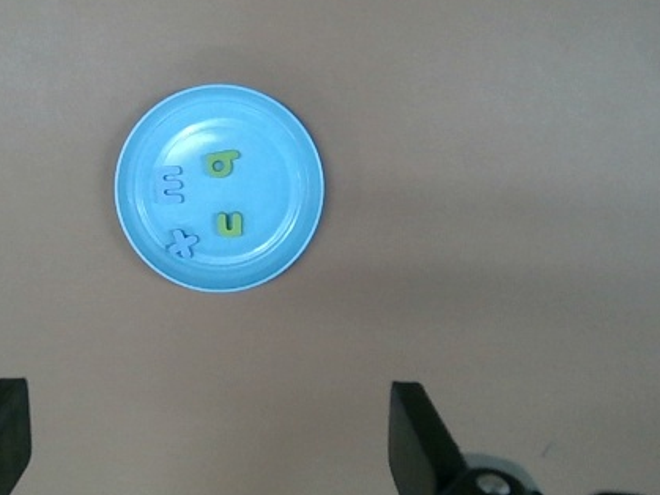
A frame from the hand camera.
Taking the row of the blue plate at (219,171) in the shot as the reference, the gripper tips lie below it.
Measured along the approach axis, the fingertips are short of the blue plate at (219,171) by 0.44 m.
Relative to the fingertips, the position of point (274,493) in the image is lower.
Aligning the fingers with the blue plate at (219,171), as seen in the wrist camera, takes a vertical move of 0.04 m up.
